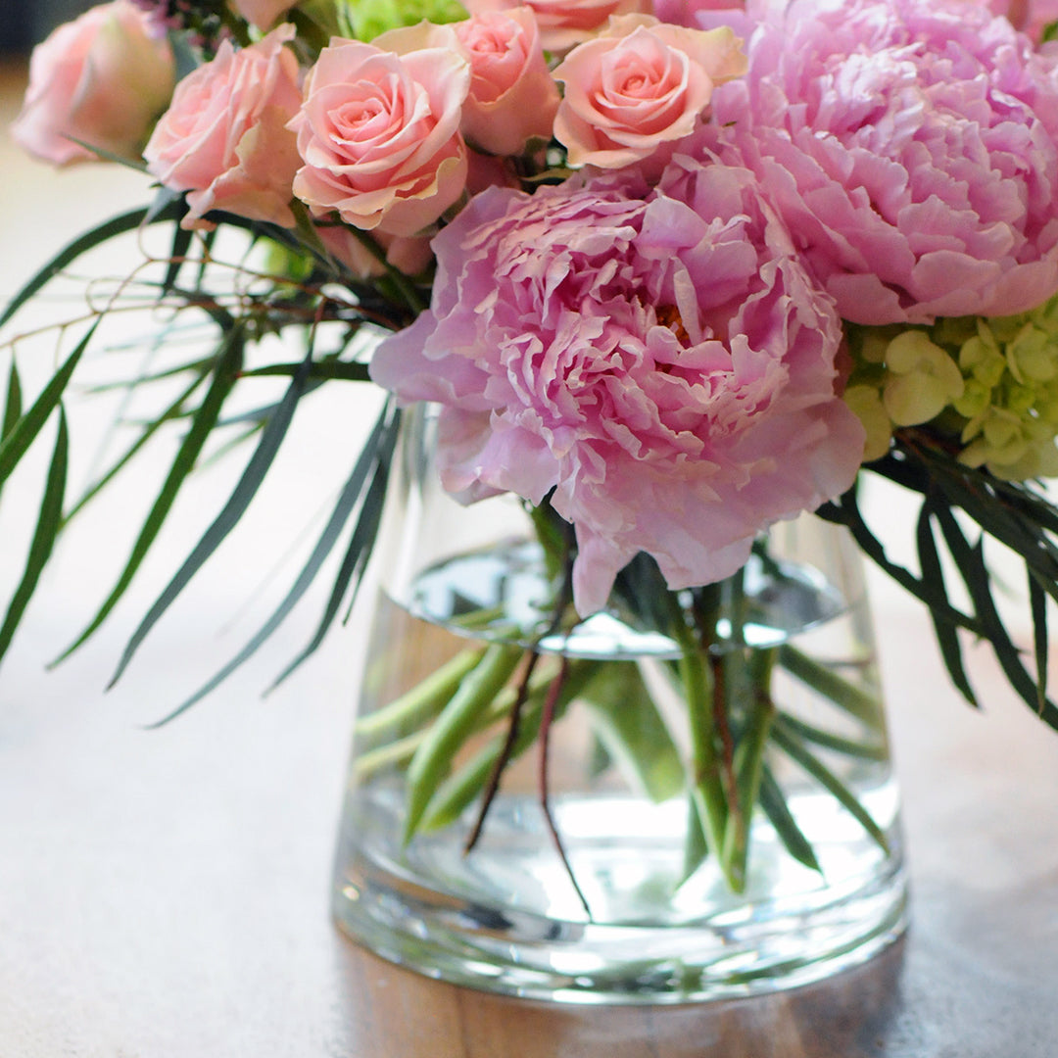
Estimate the physical length of the vase base from the picture.
[a] 39.1 cm
[b] 62.6 cm
[c] 24.4 cm
[d] 15.2 cm
[d] 15.2 cm
Estimate the physical length of the green leaf at (225, 513) from the picture.
[a] 2.4 cm
[b] 19.9 cm
[c] 4.8 cm
[d] 9.8 cm
[d] 9.8 cm
Estimate the physical length of the dark green leaf at (176, 473) from the picture.
[a] 14.2 cm
[b] 9.6 cm
[b] 9.6 cm
Looking at the green stem at (700, 737), how wide is it?
0.6 cm
Give your best guess for how wide the pink peony bloom at (634, 366) is.
[a] 10.6 cm
[b] 16.3 cm
[a] 10.6 cm
